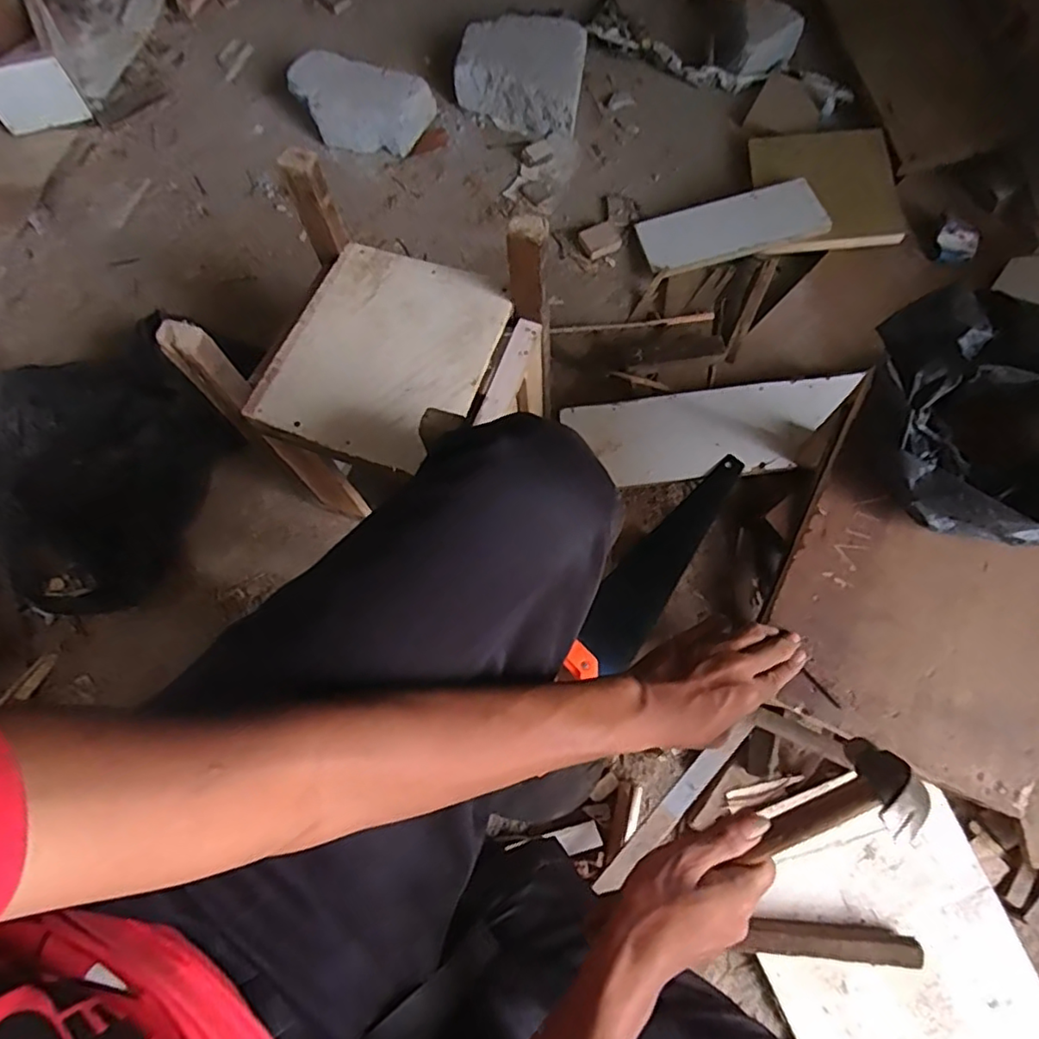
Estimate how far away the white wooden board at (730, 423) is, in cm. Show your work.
Edges: (559, 419), (860, 383)
Actual span ~ 39.5 cm
Apparent span = sqrt((860 - 559)**2 + (419 - 383)**2) = 303 px
Focal length ~ 600 px
Distance from the camera = focal length * actual span / apparent span = 600 * 39.5 / 303 = 78.2 cm
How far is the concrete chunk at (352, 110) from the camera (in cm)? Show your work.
Edges: (286, 71), (437, 113)
Actual span ~ 25.0 cm
Apparent span = sqrt((437 - 286)**2 + (113 - 71)**2) = 157 px
Distance from the camera = focal length * actual span / apparent span = 600 * 25.0 / 157 = 95.5 cm
